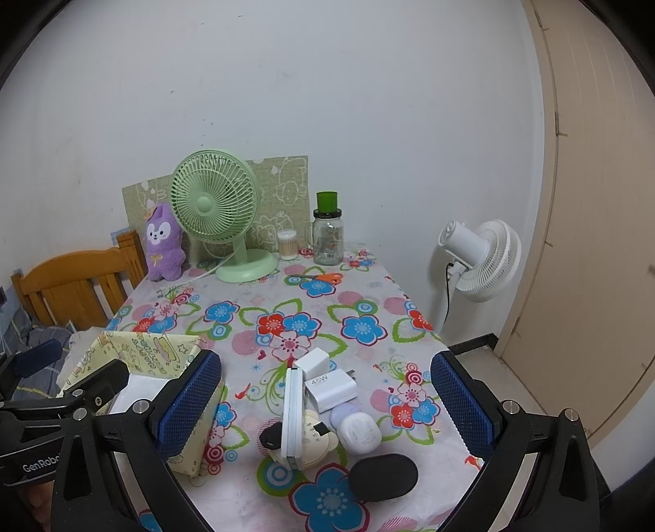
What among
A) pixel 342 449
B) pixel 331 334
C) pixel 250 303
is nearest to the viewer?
pixel 342 449

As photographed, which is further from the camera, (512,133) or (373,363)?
(512,133)

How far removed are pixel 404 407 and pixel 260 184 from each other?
25.67 inches

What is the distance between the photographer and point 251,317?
477 mm

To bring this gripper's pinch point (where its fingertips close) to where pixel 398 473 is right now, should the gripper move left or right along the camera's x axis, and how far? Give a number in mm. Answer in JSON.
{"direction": "right", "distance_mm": 75}

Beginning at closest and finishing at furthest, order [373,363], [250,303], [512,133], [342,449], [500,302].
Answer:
[342,449]
[373,363]
[250,303]
[512,133]
[500,302]

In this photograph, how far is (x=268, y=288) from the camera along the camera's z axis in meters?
0.571

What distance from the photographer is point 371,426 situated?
250mm

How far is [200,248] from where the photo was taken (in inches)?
28.27

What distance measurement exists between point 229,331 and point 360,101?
694 mm

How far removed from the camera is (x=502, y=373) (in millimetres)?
1097

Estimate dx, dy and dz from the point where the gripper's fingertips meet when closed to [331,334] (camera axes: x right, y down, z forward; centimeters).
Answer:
(1.0, 5.8, 30.1)

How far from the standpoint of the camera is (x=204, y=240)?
0.544m

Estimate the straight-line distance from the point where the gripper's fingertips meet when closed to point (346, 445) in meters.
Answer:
0.180

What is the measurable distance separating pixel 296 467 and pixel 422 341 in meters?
0.290

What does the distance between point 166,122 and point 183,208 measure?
33.0 centimetres

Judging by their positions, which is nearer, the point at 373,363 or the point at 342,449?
the point at 342,449

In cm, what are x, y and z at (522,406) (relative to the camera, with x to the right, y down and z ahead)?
(102.2, 65.6, 87.6)

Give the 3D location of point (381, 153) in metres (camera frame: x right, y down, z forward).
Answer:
(0.170, -0.383, 0.682)

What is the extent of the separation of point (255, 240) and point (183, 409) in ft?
2.339

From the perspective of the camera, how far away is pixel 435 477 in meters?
0.197

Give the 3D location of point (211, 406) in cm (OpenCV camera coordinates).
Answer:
(-14.8, 16.3, 27.2)

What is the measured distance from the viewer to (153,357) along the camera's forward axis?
0.959 feet

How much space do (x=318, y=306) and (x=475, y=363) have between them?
3.908ft

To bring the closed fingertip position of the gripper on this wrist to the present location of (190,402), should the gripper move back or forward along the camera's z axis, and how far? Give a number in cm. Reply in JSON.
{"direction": "back", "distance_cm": 5.1}

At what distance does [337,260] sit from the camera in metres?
0.666

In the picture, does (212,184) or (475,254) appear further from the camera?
(475,254)
